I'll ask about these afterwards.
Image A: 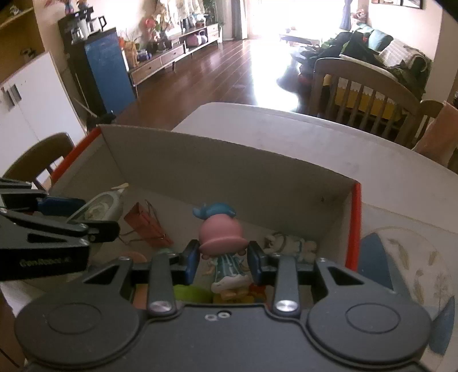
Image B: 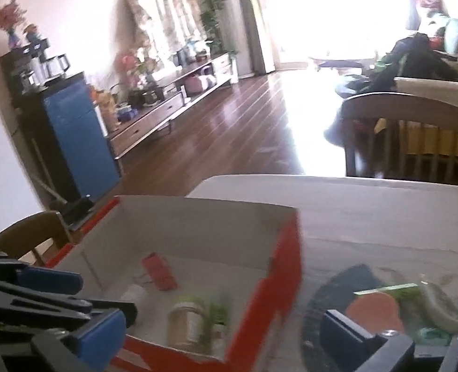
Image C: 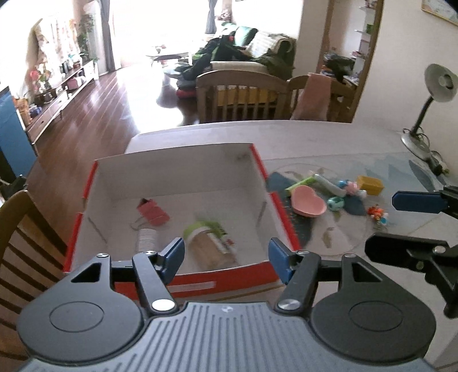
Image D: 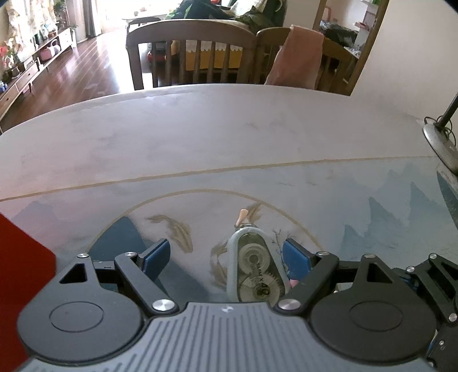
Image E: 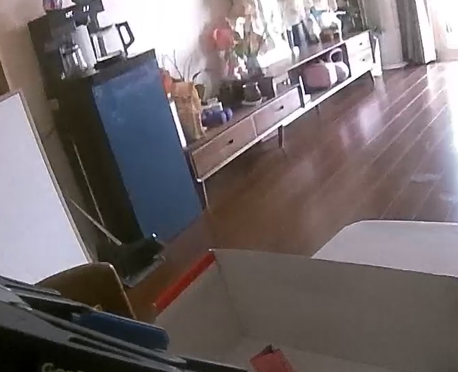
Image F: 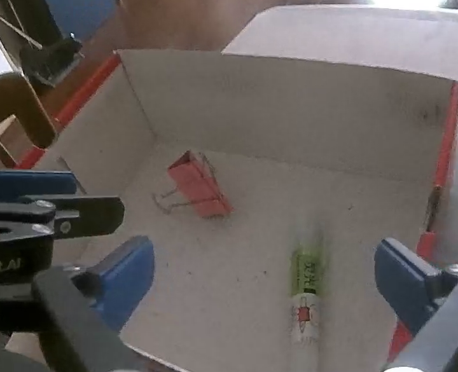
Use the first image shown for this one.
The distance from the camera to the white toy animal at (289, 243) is 21.5 centimetres.
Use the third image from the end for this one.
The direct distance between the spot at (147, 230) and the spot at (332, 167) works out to 23.7 centimetres.
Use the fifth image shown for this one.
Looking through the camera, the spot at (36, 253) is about 201.2 centimetres away.
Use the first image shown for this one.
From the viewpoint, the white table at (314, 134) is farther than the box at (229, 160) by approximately 16.2 centimetres.
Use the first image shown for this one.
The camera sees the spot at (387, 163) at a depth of 30.2 centimetres.
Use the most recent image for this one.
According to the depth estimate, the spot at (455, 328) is 6.9 centimetres from the camera.
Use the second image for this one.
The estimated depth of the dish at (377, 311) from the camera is 35.4 centimetres.
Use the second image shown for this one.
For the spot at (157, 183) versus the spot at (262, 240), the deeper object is the spot at (157, 183).
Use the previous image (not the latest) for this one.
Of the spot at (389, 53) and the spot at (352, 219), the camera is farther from the spot at (389, 53).
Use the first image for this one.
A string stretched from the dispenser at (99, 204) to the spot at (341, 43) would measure 221.6 centimetres.
